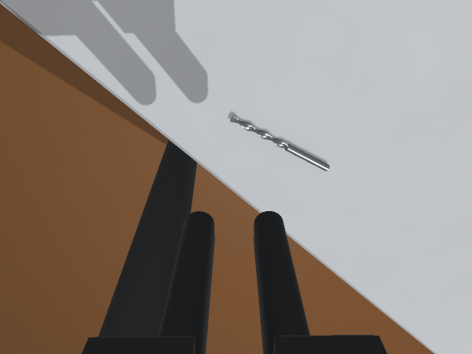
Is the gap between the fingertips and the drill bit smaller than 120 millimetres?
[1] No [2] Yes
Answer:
[2]
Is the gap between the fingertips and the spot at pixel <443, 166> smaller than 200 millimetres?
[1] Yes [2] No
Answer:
[1]
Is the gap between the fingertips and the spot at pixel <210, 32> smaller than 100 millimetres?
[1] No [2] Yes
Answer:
[2]
